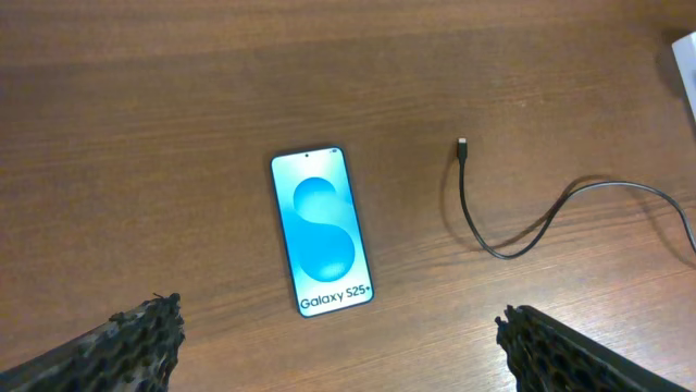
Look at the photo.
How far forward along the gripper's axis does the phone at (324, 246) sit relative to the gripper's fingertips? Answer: about 0.218 m
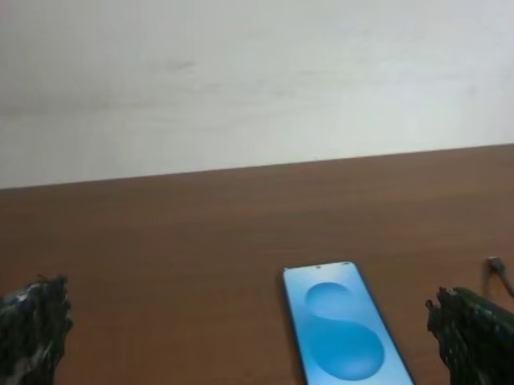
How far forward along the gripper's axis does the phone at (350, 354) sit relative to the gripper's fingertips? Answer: about 0.140 m
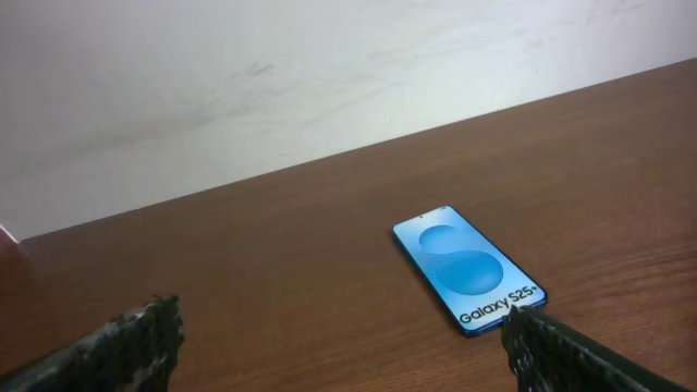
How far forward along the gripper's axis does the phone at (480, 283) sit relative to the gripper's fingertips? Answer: about 0.167 m
